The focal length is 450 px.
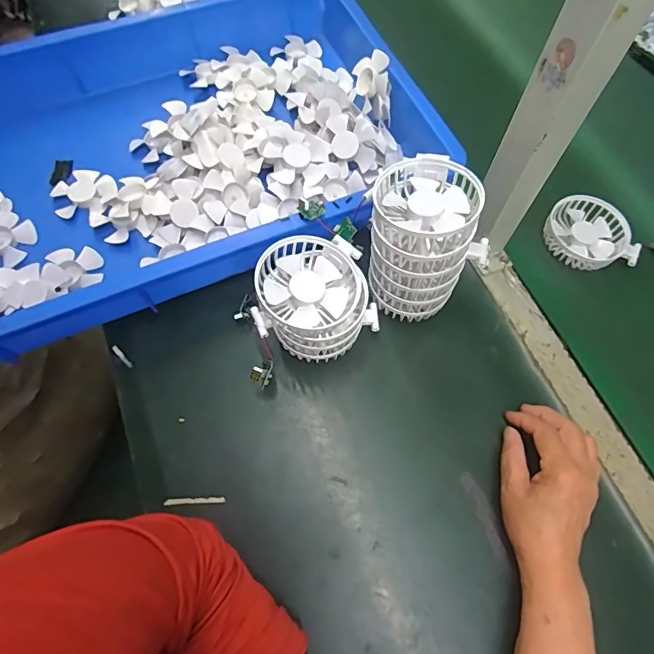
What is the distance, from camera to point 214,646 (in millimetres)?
314

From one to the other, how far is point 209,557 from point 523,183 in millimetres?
401

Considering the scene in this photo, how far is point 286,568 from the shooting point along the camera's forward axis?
0.389m

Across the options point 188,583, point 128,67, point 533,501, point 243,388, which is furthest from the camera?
point 128,67

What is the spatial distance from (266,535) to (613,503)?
1.027ft

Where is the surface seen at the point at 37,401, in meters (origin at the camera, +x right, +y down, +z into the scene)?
(-0.527, 0.134, 0.844)

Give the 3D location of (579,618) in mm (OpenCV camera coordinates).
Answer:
(191, 218, 338)

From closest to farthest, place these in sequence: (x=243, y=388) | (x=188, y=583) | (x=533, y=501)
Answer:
(x=188, y=583), (x=533, y=501), (x=243, y=388)

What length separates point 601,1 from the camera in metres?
0.258

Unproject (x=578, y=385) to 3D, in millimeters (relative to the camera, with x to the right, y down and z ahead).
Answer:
(254, 59, 445)

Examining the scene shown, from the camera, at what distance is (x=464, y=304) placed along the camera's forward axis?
0.481 metres

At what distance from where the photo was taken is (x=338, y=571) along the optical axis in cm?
39.2

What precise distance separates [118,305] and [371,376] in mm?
256

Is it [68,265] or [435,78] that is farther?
[435,78]

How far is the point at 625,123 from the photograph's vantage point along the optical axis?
1.981 feet

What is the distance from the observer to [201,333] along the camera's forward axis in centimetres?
46.6

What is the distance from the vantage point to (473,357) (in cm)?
46.1

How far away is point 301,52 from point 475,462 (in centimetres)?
56.8

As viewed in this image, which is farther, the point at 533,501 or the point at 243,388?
the point at 243,388

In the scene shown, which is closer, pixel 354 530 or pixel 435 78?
pixel 354 530

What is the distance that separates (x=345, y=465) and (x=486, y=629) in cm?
17.3

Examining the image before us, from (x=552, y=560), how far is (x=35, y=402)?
34.06 inches

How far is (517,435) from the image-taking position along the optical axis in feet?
1.338
